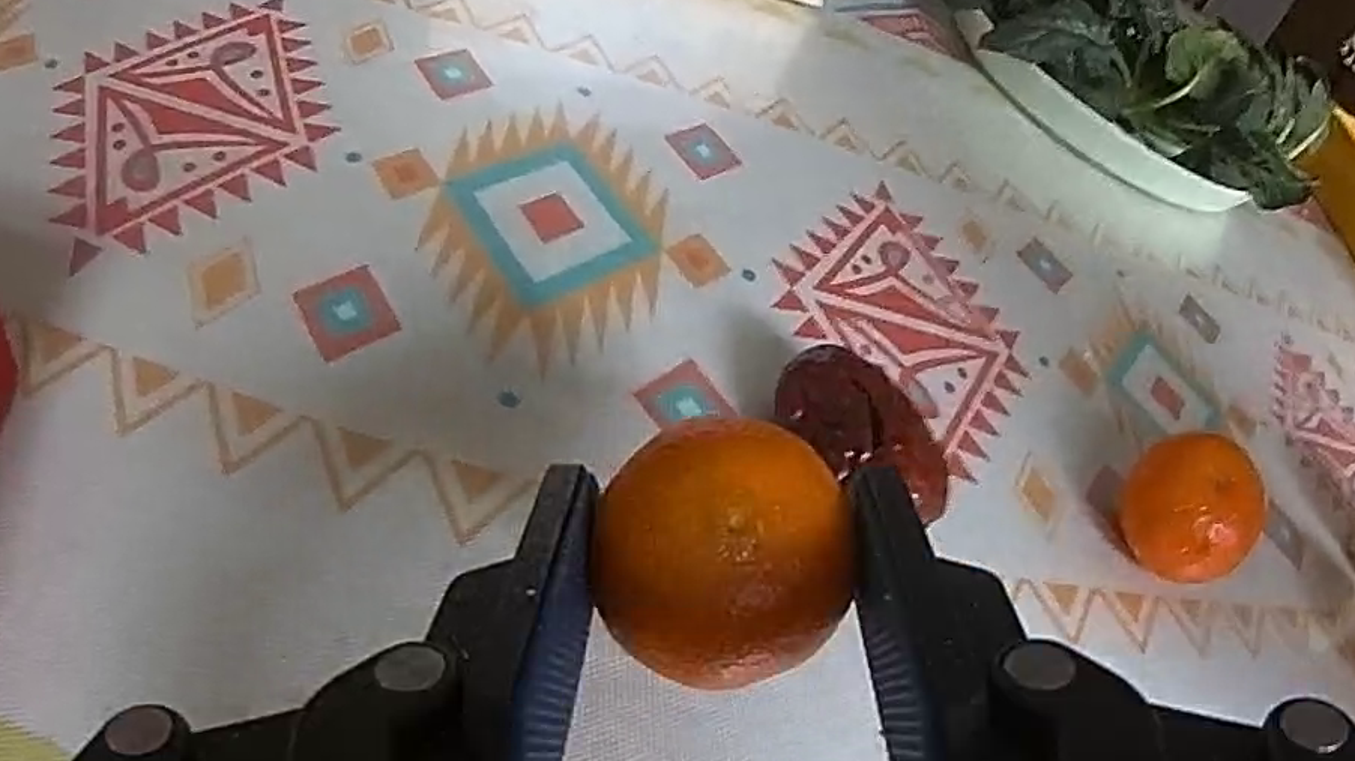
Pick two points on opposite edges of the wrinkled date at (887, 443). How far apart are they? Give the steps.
Physical span ≈ 4.0 cm
Opposite edges: (791, 362), (947, 495)
Span in pixels = sqrt((947 - 791)^2 + (495 - 362)^2) = 205 px
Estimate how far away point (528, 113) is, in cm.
23.0
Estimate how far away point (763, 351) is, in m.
0.201
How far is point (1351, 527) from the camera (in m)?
0.238
